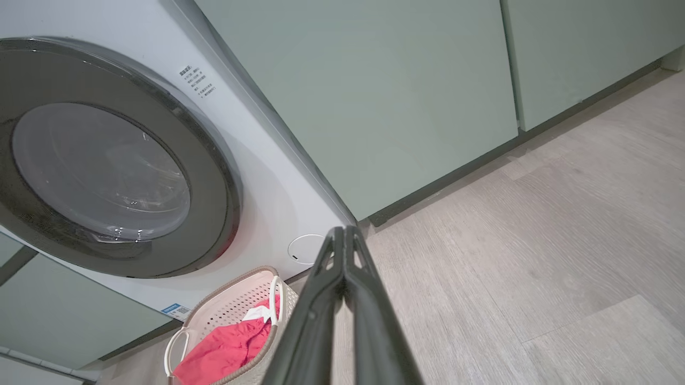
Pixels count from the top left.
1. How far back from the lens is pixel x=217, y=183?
48.1 cm.
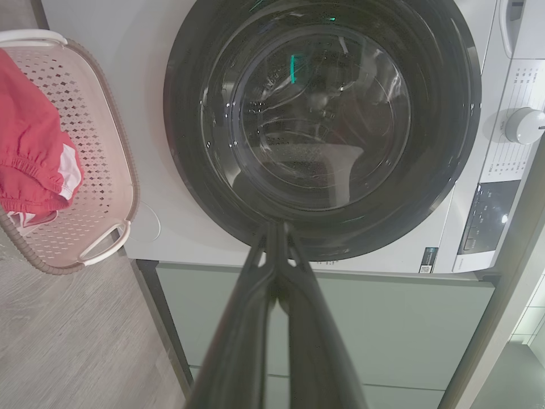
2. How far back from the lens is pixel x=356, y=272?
62.4 cm.
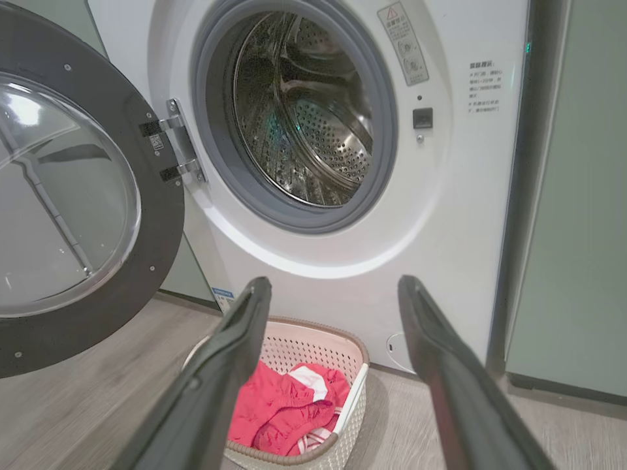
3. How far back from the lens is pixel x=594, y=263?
35.4 cm.
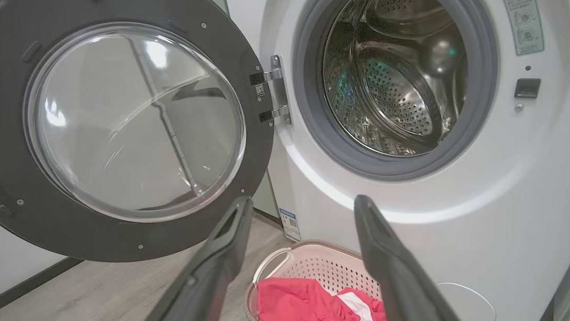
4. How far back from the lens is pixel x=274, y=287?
50.8 cm.
